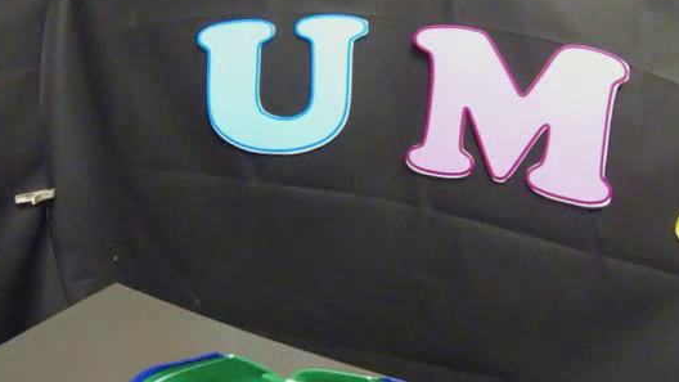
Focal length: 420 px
Give me the range from the camera to the spot at pixel (377, 121).
874 millimeters.
Is it the spot at pixel (342, 205) or the spot at pixel (584, 52) that's closer to the camera?
The spot at pixel (584, 52).
What is the distance between the camera and the spot at pixel (363, 160)?
899 millimeters.
Estimate the distance between the camera and the spot at pixel (396, 187).
884 millimeters.
